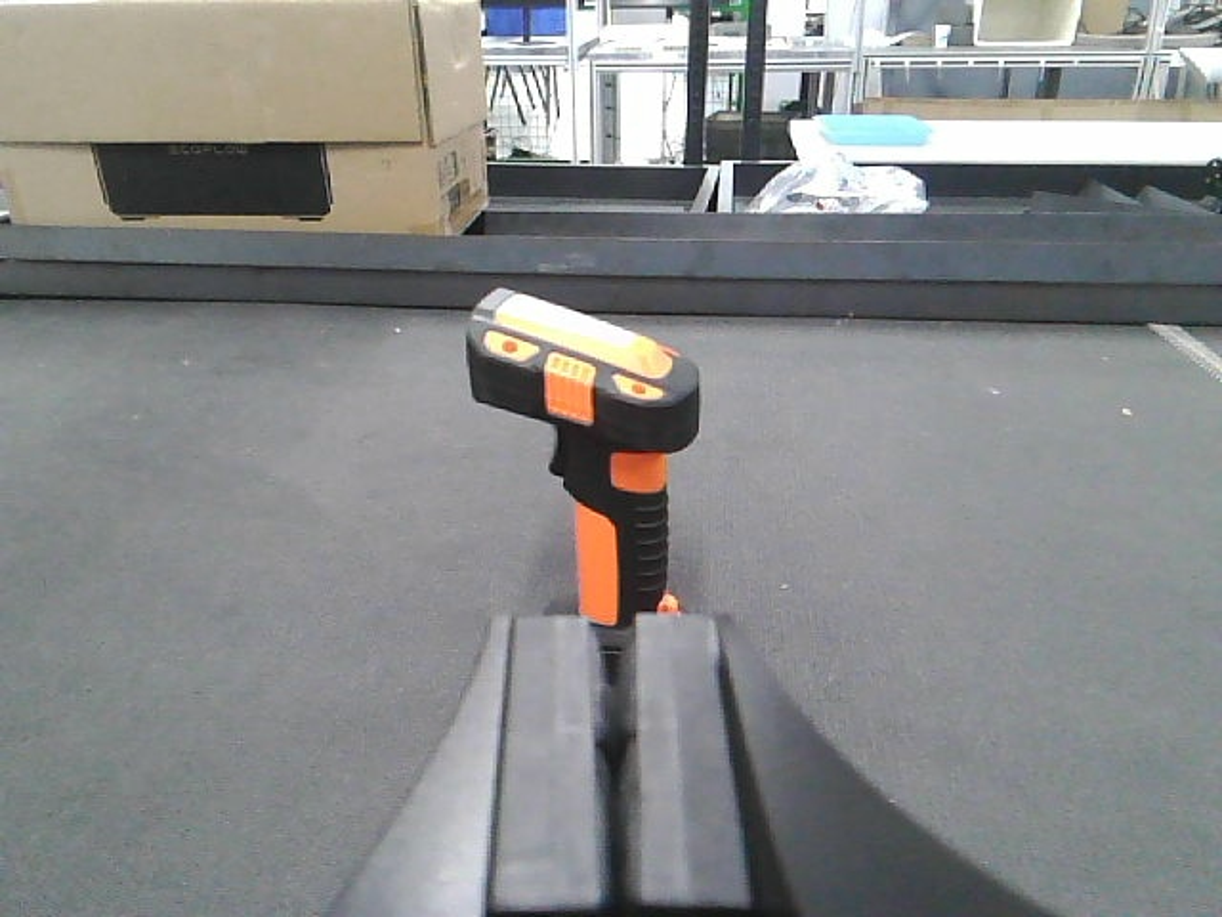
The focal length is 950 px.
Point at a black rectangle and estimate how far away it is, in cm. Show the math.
Pixel: (149, 180)
Edges: (100, 181), (327, 181)
Size in the image = 327 - 100 = 227 px
Physical size ~ 24.0 cm
Depth = focal length * physical size / size in the image = 950 * 24.0 / 227 = 100.4 cm
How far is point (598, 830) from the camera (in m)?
0.081
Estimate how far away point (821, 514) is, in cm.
60.4
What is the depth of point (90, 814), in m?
0.395
